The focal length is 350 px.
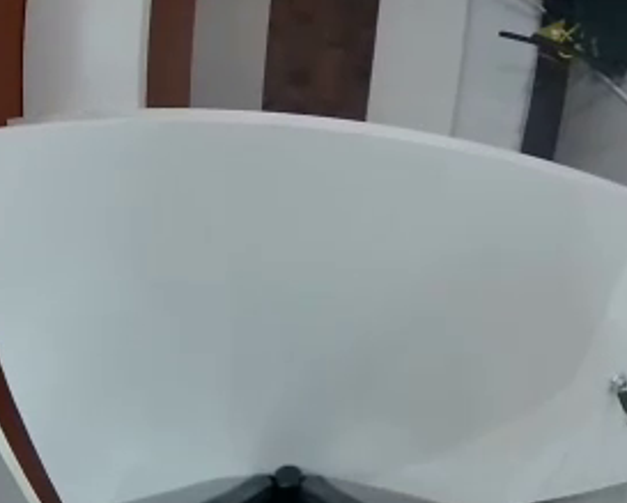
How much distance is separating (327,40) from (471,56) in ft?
0.882

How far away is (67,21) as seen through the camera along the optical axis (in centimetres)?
15.4

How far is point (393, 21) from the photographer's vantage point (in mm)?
529

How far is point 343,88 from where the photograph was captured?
2.208 ft

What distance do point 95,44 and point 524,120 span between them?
73.2cm

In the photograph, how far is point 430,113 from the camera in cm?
57.1

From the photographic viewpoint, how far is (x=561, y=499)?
18.50 inches

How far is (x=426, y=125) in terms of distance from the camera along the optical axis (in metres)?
0.576

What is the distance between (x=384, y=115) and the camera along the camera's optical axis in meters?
0.568

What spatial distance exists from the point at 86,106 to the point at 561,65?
2.720ft

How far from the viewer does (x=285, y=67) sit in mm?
656

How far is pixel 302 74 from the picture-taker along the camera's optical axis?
0.662 m

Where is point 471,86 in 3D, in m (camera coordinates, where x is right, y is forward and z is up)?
(0.292, 0.609, 0.313)

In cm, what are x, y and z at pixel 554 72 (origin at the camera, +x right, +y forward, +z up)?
(48.5, 61.6, 37.8)

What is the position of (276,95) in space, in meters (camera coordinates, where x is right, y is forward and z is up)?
(-0.069, 0.672, 0.309)

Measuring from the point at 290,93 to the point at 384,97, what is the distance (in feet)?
0.664
